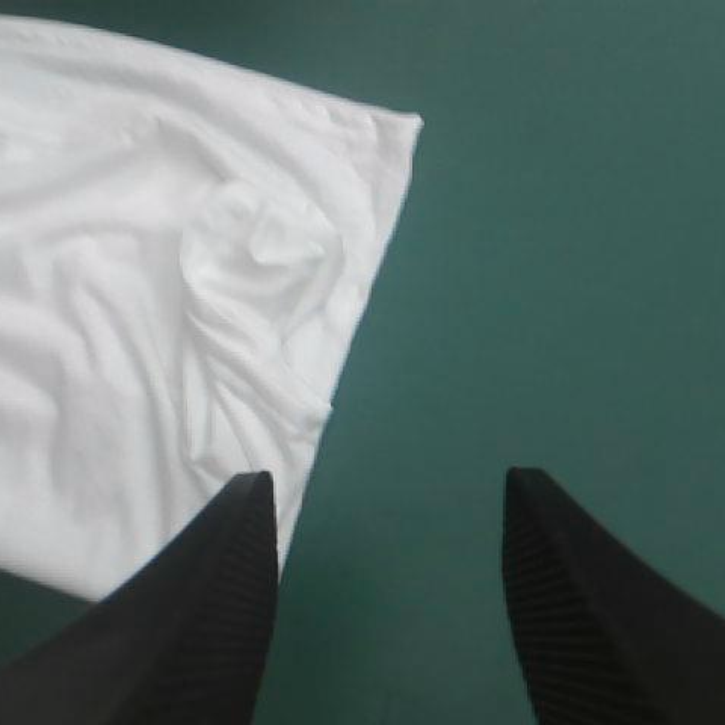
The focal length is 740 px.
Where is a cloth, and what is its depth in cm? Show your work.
Position in the image: (142, 227)
Edges: (17, 573), (163, 47)
Span in pixels = sqrt((163 - 17)**2 + (573 - 47)**2) = 546 px
Real span ~ 31.2 cm
Depth = focal length * real span / span in pixels = 740 * 31.2 / 546 = 42.3 cm
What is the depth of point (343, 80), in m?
0.474
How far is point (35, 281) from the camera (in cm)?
41.1
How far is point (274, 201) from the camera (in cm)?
43.9
